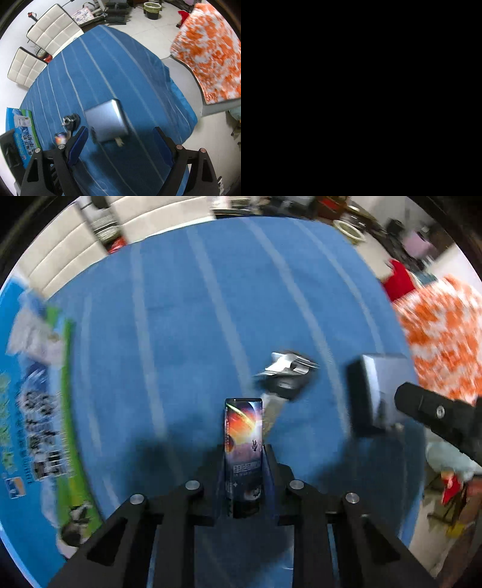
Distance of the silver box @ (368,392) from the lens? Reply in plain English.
Looking through the camera, the silver box @ (368,392) is about 11.9 cm away.
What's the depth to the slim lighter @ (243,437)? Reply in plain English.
The camera sees the slim lighter @ (243,437) at a depth of 10.7 cm.
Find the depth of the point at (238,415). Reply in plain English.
The point at (238,415) sits 10.7 cm from the camera.
